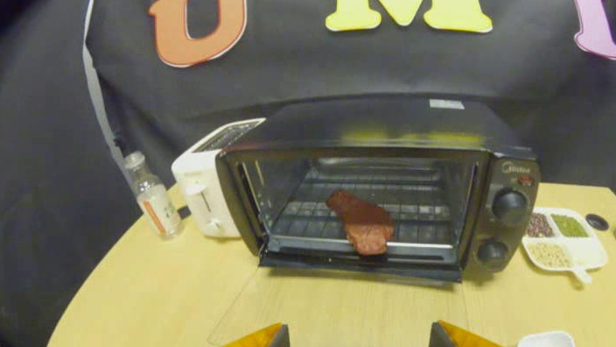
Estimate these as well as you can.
(1) What's the z-distance of the spot at pixel (508, 46) from the camera? Give it in cm.
Solution: About 44.1 centimeters
(2) Which lies at a shorter distance from the camera: the spot at pixel (164, 112) or the spot at pixel (546, 73)?
Solution: The spot at pixel (546, 73)
(3) Hey, which is nearer the camera, the spot at pixel (491, 116) or the spot at pixel (530, 208)?
Solution: The spot at pixel (530, 208)
(4) The spot at pixel (435, 60): how much farther than the spot at pixel (454, 302)? Give it in cm.
Solution: About 24.7 centimeters
